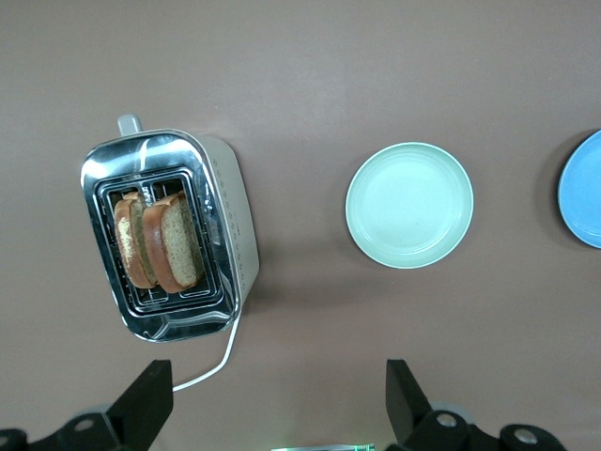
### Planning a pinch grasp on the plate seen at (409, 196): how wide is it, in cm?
19.7 centimeters.

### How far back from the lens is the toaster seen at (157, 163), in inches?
15.7 inches.

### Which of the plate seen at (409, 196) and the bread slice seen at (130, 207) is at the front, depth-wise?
The bread slice.

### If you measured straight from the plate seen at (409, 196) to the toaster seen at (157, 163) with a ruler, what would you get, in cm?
37.5 centimeters.

